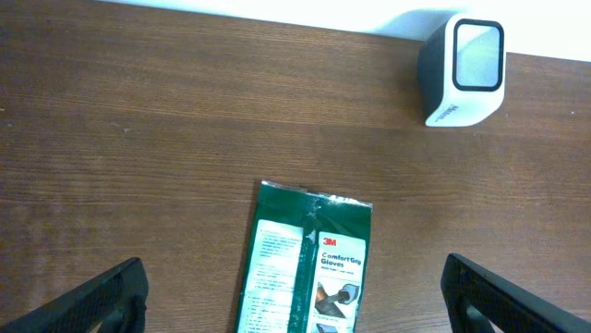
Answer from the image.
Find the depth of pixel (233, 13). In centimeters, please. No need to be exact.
approximately 40 centimeters
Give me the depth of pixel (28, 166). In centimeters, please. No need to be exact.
approximately 31 centimeters
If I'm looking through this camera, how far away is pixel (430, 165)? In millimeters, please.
approximately 406 millimeters
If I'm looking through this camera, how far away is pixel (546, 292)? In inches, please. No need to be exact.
approximately 15 inches
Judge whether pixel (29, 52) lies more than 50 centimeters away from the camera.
no
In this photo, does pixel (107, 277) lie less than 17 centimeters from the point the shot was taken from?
yes
